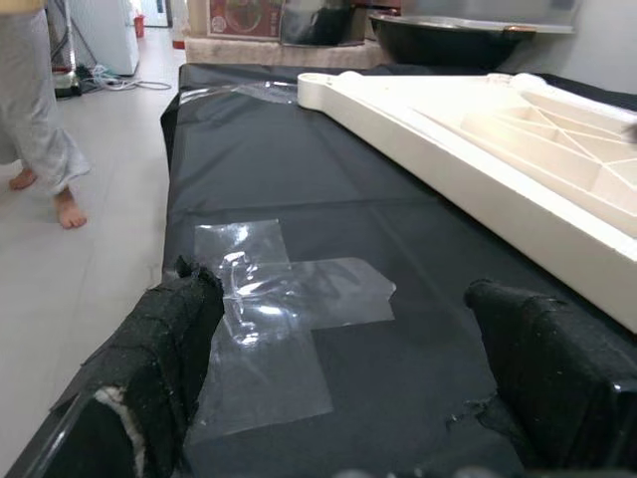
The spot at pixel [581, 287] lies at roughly 22 centimeters from the camera.
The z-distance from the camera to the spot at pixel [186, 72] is 61 centimeters.
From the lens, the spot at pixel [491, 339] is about 9 centimeters away.
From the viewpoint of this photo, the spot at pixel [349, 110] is 43 centimeters away.
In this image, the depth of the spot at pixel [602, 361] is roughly 6 centimeters.
